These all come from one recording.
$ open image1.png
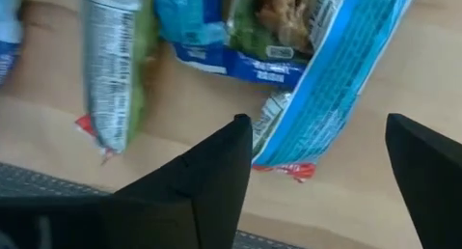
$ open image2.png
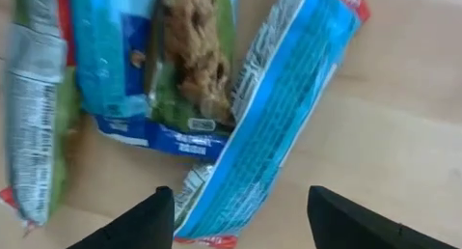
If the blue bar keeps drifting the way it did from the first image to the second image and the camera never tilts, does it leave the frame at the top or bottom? bottom
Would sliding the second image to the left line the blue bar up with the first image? no
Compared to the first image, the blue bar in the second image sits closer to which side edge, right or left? left
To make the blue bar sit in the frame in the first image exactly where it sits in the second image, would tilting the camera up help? yes
